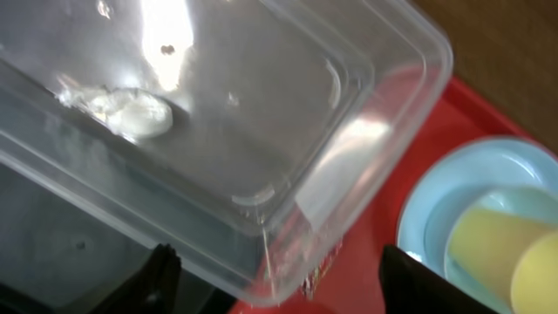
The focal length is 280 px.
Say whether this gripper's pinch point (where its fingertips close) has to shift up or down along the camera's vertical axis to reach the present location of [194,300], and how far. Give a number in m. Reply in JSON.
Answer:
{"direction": "down", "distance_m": 0.095}

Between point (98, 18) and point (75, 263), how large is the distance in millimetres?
209

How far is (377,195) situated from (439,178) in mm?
61

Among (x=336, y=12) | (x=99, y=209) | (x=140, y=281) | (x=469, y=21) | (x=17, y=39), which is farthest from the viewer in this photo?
(x=469, y=21)

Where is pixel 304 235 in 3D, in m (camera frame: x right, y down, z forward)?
(0.017, 0.052, 0.191)

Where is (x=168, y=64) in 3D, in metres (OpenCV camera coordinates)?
(-0.092, -0.076, 0.232)

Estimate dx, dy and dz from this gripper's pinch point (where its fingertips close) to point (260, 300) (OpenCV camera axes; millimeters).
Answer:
(-10, 48, 65)

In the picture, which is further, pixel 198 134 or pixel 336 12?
pixel 198 134

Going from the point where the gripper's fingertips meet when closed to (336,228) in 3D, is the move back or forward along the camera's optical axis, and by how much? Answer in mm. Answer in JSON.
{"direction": "forward", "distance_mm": 66}

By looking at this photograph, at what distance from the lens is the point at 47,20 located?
0.220 metres

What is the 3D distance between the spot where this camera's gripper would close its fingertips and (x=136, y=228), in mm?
93

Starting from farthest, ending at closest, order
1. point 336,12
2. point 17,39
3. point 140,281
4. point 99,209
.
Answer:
point 17,39
point 336,12
point 99,209
point 140,281

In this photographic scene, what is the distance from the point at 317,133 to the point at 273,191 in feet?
0.216

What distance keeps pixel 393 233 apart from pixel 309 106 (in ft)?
0.485

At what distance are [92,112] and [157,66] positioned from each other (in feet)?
0.203

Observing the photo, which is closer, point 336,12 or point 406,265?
point 406,265

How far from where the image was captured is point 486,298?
0.248 m

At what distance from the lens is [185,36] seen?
0.230 meters

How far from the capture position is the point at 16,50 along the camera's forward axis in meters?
0.221

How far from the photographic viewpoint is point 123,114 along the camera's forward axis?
206 millimetres

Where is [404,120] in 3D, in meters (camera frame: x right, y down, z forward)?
(0.072, -0.021, 0.162)

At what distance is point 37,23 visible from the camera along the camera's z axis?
0.220 metres

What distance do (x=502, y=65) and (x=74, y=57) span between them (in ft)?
1.248

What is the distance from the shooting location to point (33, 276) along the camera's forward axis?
0.244 meters

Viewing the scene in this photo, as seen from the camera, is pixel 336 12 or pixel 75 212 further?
pixel 75 212

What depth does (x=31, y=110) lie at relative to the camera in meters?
0.214

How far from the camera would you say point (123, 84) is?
23.1cm
